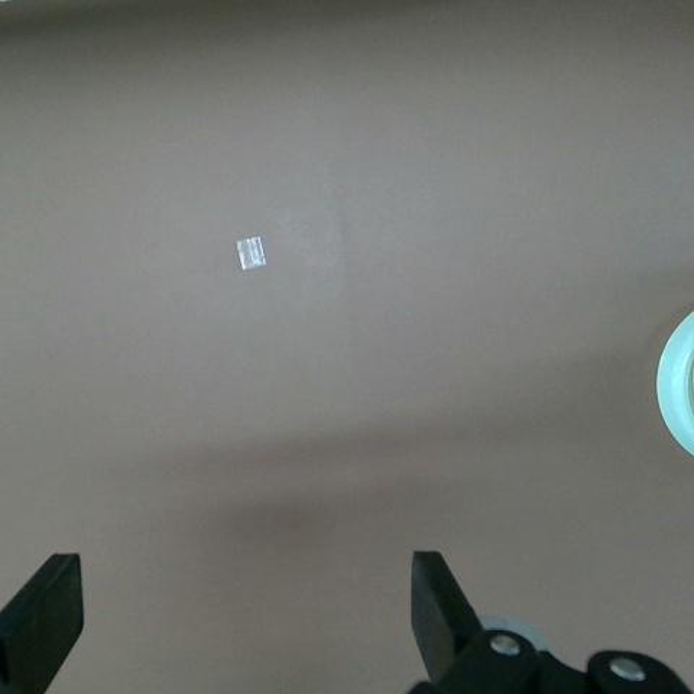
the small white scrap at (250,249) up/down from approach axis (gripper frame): 5.2in up.
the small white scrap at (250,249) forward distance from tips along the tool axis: 16.3in.
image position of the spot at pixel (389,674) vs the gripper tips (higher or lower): Lower.
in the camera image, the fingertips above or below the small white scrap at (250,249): Below.
